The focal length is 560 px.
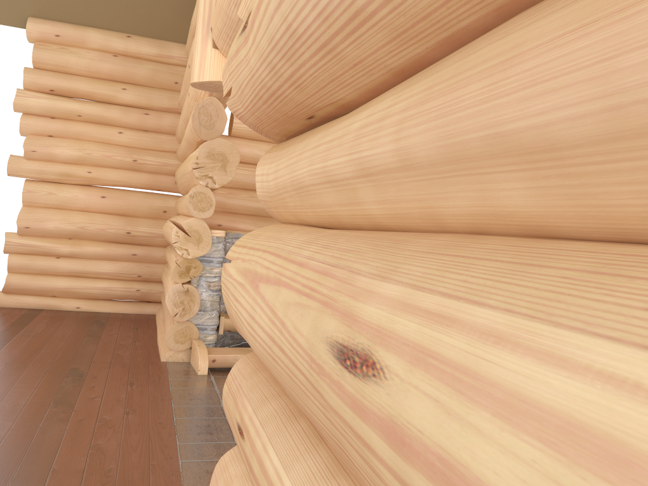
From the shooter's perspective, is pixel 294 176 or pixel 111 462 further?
pixel 111 462

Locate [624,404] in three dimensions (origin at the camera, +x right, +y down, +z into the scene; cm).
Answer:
(19, 10, 36)

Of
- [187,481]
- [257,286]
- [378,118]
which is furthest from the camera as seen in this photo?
[187,481]

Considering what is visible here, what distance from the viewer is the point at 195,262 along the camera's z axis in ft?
20.5

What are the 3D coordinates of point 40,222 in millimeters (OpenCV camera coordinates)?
(-4292, -312, 8504)

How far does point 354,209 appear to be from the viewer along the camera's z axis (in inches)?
48.2

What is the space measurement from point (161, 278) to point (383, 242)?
833 cm

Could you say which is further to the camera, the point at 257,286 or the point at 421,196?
the point at 257,286

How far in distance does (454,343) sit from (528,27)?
0.40 m

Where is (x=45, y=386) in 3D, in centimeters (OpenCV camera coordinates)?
(-247, 128, 498)

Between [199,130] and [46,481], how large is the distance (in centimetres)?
342

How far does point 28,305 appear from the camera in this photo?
858cm

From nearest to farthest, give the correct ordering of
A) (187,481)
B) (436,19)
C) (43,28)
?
(436,19)
(187,481)
(43,28)

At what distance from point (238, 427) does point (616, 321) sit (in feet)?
4.53

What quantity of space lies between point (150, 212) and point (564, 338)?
9.14 metres

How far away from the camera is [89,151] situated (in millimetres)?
8654

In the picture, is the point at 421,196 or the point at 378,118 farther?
the point at 378,118

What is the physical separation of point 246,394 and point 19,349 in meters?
5.49

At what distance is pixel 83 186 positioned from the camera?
8837 millimetres

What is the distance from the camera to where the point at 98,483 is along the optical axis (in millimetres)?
3317

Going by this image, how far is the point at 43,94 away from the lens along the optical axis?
8429mm

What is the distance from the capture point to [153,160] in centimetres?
893

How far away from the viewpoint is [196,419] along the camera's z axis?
14.9 feet
